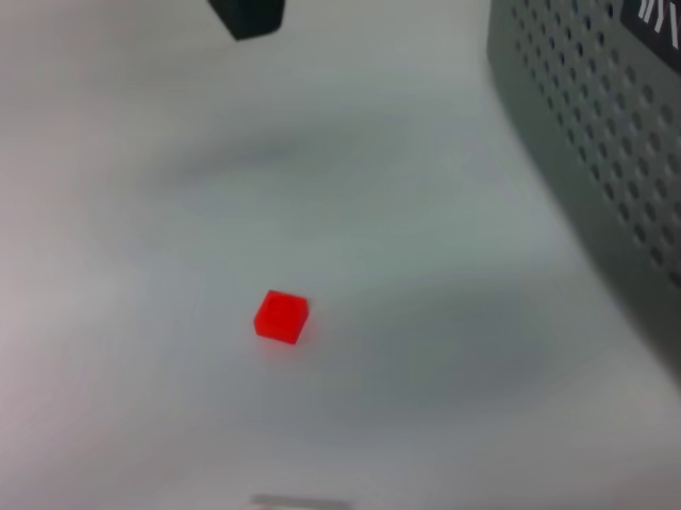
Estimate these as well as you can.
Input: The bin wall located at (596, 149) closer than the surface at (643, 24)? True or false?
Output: False.
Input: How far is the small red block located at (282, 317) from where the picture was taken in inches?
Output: It's about 9.2 inches away.
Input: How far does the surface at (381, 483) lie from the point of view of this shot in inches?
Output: Estimated at 8.0 inches.
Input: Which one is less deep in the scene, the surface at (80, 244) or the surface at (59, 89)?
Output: The surface at (80, 244) sits closer.
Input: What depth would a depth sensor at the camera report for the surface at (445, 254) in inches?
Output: Somewhere near 10.3 inches.
